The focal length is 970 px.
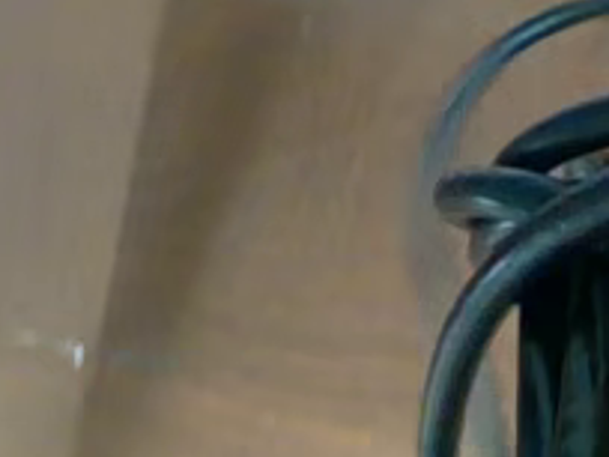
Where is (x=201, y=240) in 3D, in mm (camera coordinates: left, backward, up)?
(72, -774, -9)

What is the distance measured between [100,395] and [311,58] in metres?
0.439

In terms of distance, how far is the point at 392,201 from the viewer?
0.505 metres

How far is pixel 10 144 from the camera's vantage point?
3.177 ft

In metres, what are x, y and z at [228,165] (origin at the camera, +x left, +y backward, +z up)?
(0.052, -0.751, 0.046)

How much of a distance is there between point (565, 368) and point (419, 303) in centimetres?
36.5

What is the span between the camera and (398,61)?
53.0 centimetres

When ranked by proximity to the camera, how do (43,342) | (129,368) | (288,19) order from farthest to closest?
1. (43,342)
2. (129,368)
3. (288,19)

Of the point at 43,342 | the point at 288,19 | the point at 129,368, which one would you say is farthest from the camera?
the point at 43,342

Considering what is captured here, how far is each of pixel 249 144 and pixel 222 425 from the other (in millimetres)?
196

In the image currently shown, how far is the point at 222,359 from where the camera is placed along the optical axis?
2.235 feet

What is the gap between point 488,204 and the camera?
0.118m

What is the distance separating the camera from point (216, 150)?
0.789 meters

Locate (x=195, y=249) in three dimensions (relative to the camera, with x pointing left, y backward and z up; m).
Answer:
(0.078, -0.784, -0.016)

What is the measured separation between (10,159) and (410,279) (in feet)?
1.931

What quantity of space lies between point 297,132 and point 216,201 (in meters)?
0.141

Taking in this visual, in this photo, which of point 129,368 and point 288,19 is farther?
point 129,368

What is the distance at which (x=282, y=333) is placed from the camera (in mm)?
601

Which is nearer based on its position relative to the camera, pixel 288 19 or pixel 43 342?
pixel 288 19

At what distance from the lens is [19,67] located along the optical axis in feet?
3.205

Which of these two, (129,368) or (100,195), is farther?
(100,195)

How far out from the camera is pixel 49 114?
981mm

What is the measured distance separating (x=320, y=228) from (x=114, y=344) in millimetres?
403
